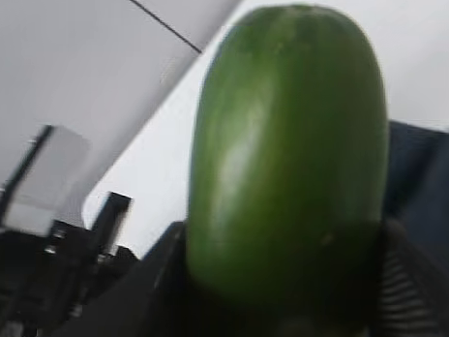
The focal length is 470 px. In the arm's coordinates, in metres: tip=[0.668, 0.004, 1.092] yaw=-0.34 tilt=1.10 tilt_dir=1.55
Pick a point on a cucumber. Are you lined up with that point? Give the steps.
Cucumber: at (288, 156)
Spot straight below the gripper: (281, 247)
Gap right in the picture ~ 0.025 m
Gap up in the picture ~ -0.001 m
Picture right, in the arm's axes = (cos(yaw), sin(yaw)) = (cos(-0.34), sin(-0.34)) = (0.943, -0.333)
Picture up, in the arm's axes = (-sin(yaw), cos(yaw)) = (0.333, 0.943)
Move = gap right * picture right + gap up * picture up = 0.025 * (0.943, -0.333) + (-0.001) * (0.333, 0.943) = (0.023, -0.009) m
Target = tip + move = (0.668, 0.004) + (0.023, -0.009) = (0.691, -0.005) m
Distance to move = sqrt(0.023**2 + (-0.009)**2) = 0.025 m
Lined up (within 0.02 m)? 0.025 >= 0.02, so no
